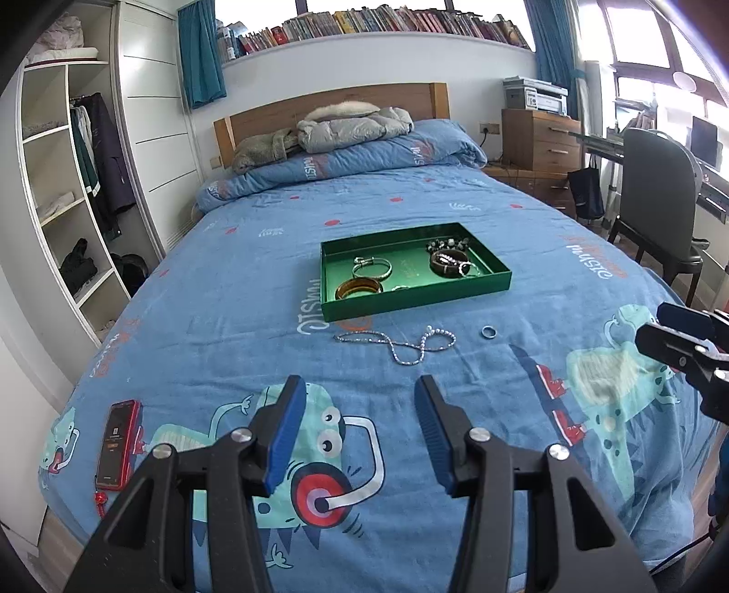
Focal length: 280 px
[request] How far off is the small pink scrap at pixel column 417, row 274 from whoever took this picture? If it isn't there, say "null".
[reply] null
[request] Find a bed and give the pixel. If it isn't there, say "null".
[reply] column 227, row 283
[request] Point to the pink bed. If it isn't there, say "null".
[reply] null
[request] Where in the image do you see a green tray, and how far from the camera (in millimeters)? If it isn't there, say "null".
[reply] column 413, row 304, 402 mm
